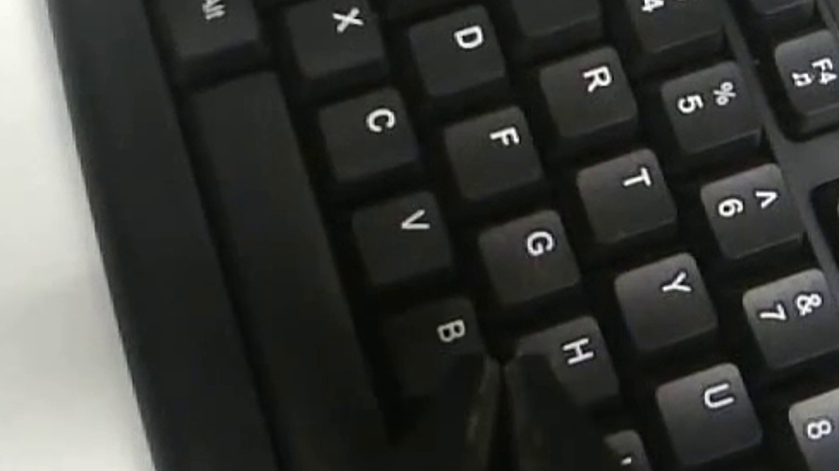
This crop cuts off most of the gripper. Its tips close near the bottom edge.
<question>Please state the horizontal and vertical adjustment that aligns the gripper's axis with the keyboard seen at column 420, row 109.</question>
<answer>0.013 meters to the left and 0.041 meters up</answer>
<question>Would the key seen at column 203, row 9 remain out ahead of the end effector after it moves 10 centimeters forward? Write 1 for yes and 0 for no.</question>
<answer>0</answer>
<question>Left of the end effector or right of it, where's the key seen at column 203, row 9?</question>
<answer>left</answer>
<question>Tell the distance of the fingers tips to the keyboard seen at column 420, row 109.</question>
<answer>approx. 0.061 meters</answer>
